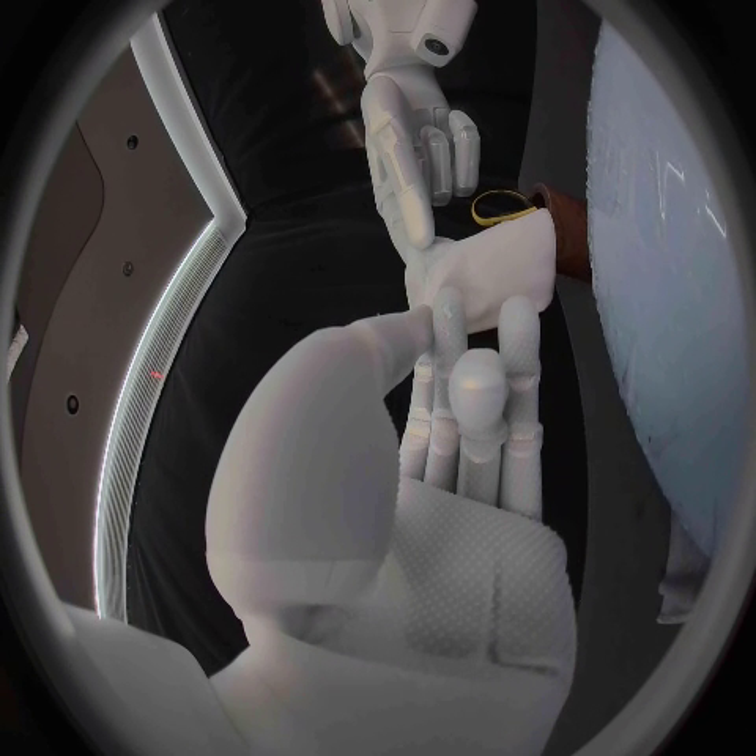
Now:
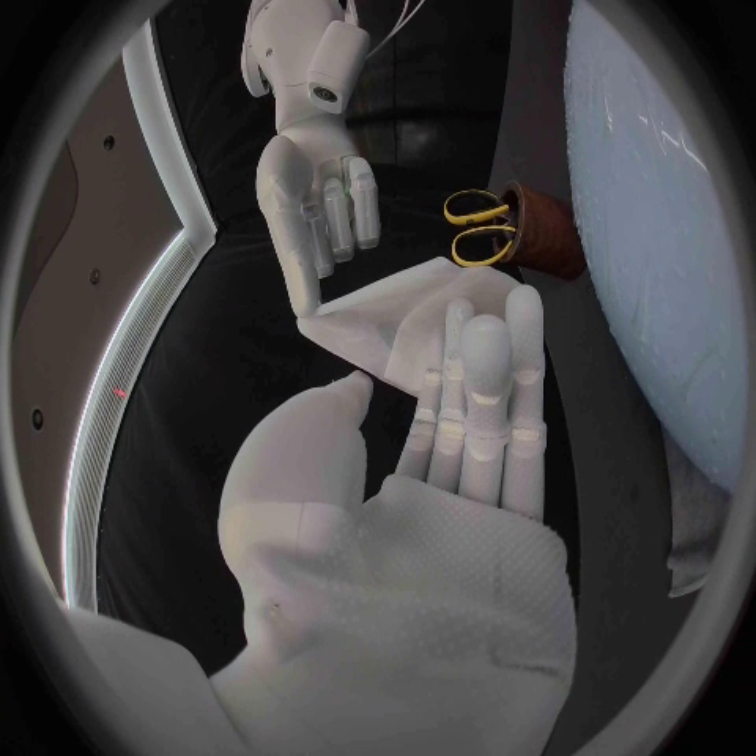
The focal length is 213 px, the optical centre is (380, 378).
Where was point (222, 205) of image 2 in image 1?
[251, 193]
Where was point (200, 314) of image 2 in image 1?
[233, 299]
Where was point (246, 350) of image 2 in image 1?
[278, 335]
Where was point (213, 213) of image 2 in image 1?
[242, 201]
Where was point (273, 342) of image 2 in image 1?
[304, 327]
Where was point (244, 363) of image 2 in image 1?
[277, 347]
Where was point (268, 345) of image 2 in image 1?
[300, 330]
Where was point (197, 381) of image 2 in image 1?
[231, 364]
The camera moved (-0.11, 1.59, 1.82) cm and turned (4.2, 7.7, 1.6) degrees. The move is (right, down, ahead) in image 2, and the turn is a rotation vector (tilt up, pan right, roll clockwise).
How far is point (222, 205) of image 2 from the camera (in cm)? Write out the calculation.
Match in image 1: (251, 193)
Lens distortion: too large to triangulate
Depth by eye ≈ 95.8 cm
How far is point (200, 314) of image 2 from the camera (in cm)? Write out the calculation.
Match in image 1: (233, 299)
Lens distortion: too large to triangulate
Depth by eye ≈ 81.4 cm
